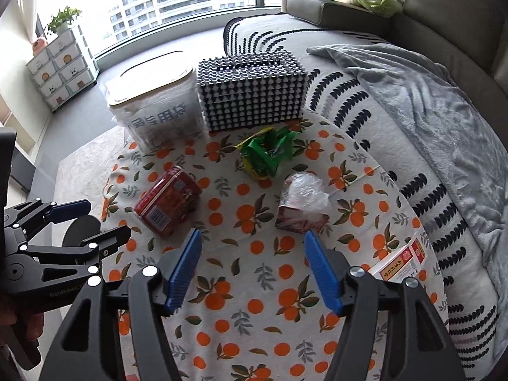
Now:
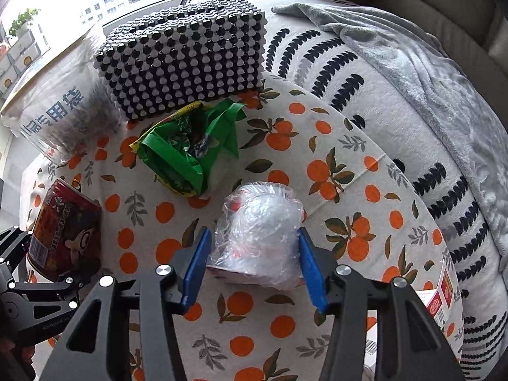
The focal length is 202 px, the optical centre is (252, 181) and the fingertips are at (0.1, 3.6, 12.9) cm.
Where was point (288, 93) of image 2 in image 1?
[318, 123]
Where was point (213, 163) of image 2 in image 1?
[279, 162]
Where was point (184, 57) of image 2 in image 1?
[257, 96]
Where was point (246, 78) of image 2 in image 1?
[292, 112]
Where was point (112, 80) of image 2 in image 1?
[208, 103]
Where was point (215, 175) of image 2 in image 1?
[279, 169]
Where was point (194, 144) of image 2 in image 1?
[268, 151]
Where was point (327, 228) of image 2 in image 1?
[338, 204]
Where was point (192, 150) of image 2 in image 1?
[269, 153]
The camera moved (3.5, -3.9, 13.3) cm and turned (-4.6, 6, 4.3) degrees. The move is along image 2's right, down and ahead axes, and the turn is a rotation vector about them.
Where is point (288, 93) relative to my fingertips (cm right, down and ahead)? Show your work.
Same point in image 1: (318, 123)
Lens distortion: small
Without the rotation = (318, 123) rotated by (4.6, -6, -4.3) degrees = (292, 103)
Parallax in y = 103 - 93 = 10 px
Pixels from centre = 103 - 181 = -78 px
Depth = (focal length * move down - pixels from centre * move ahead) / parallax = (202 * (-3.9) - (-78) * 13.3) / 10 = (-787.8 - (-1037.4)) / 10 = 249.6 / 10 = 25.0 cm
Right of the camera: about 4.8 cm
Down from the camera: about -11.9 cm
From the fingertips = (right, down, depth) - fingertips = (4.8, -11.9, 25.0) - (0.1, 3.6, 12.9) = (4.7, -15.5, 12.1) cm
Between the fingers? no
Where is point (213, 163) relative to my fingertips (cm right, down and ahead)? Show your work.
Same point in image 1: (279, 162)
Lens distortion: small
Without the rotation = (279, 162) rotated by (4.6, -6, -4.3) degrees = (256, 145)
Parallax in x = 256 - 213 = 43 px
Pixels from centre = 256 - 252 = 4 px
Depth = (focal length * move right - pixels from centre * move ahead) / parallax = (202 * 3.5 - 4 * 13.3) / 43 = (707 - 53.2) / 43 = 653.8 / 43 = 15.2 cm
Right of the camera = (x - centre x) * depth / focal length = (213 - 252) * 15.2 / 202 = -2.9 cm
Down from the camera = (y - centre y) * depth / focal length = (163 - 181) * 15.2 / 202 = -1.4 cm
From the fingertips = (right, down, depth) - fingertips = (-2.9, -1.4, 15.2) - (0.1, 3.6, 12.9) = (-3.0, -5.0, 2.3) cm
Between the fingers? no
